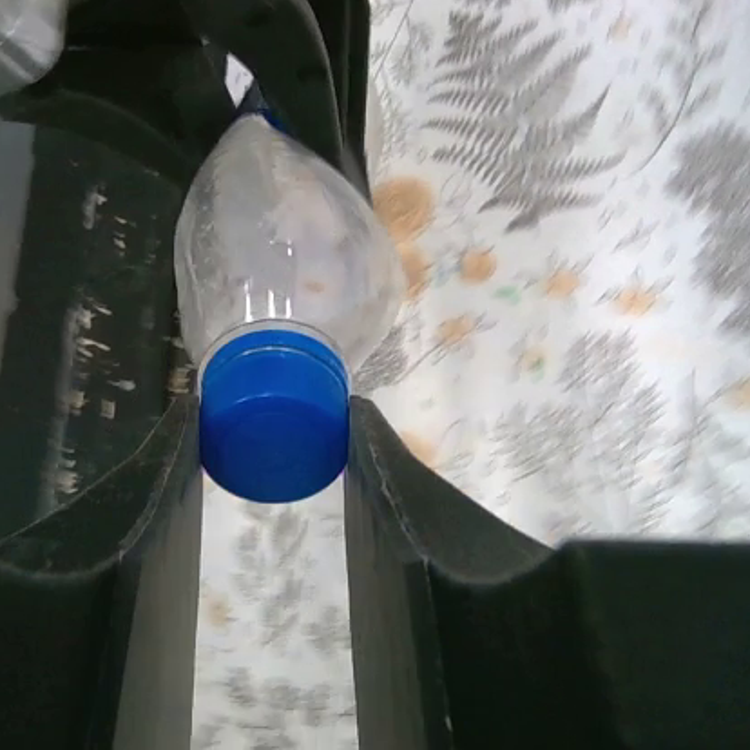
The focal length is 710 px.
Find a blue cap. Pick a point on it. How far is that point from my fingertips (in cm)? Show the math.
Where the fingertips would meet: at (280, 415), depth ~ 14.9 cm
Blue cap: at (276, 386), depth ~ 13.1 cm
Forward = object depth - fingertip depth = 13.1 - 14.9 = -1.8 cm
Right of the fingertips ~ -0.1 cm
Down from the fingertips ~ -0.7 cm
Total distance = sqrt(forward**2 + right**2 + down**2) = sqrt((-1.8)**2 + (-0.1)**2 + (-0.7)**2) = 1.9 cm
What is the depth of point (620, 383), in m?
0.331
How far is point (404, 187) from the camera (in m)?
0.403
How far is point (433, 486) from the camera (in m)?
0.097
